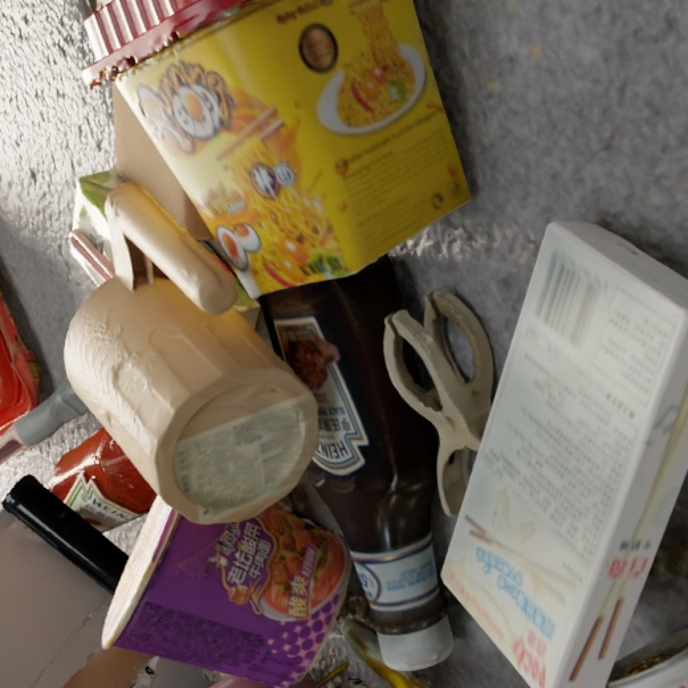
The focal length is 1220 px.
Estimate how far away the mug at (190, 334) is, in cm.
53.8
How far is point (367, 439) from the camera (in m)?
0.542
